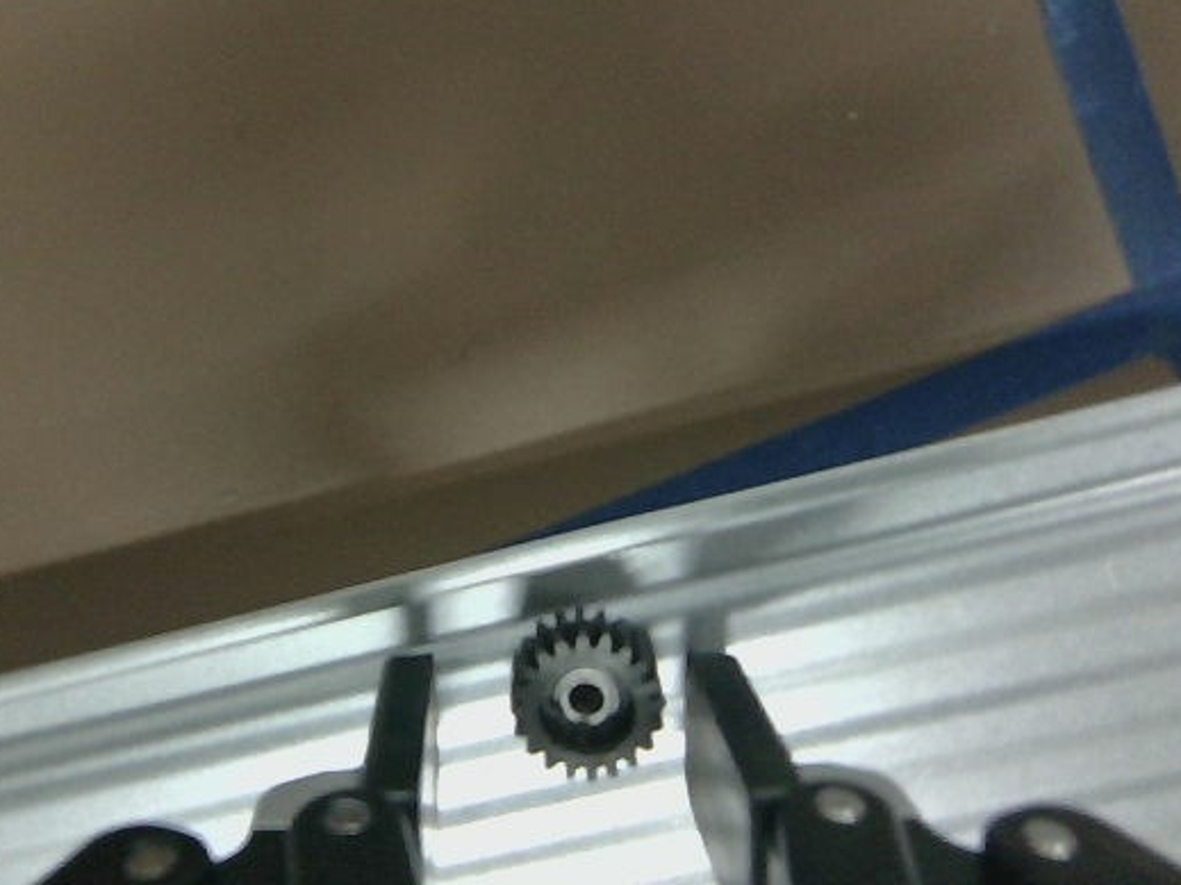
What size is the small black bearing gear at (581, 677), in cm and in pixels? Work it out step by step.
Real size ≈ 2.1 cm
Endpoints: (568, 613), (602, 771)
Size in pixels = √((602 − 568)² + (771 − 613)²) = 162 px
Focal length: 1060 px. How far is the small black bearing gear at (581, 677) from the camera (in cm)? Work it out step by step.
Distance = focal length × real size ÷ size in pixels = 1060 × 2.1 ÷ 162 = 13.7 cm
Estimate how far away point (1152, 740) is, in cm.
15.5
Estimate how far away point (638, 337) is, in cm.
15.0
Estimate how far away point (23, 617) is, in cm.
16.3
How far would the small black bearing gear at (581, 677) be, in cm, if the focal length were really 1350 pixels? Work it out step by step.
Distance = focal length × real size ÷ size in pixels = 1350 × 2.1 ÷ 162 = 17.5 cm
